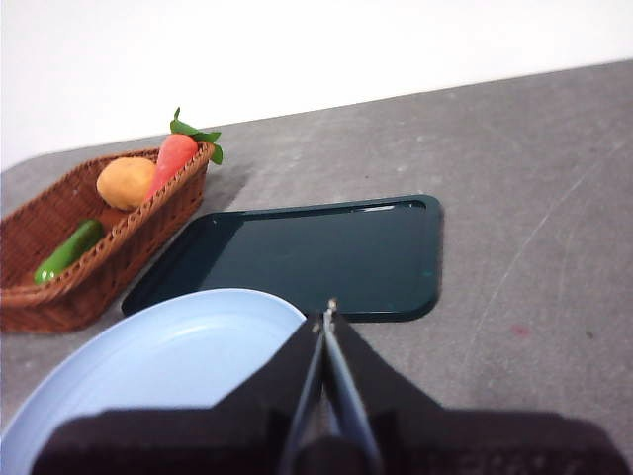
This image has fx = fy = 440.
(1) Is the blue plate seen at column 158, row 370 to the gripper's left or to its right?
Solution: left
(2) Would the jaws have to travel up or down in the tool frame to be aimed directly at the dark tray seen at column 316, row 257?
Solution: down
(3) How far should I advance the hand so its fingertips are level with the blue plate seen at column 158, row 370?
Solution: 15.8 cm
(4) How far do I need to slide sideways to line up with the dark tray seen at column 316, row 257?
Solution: left 0.7 cm
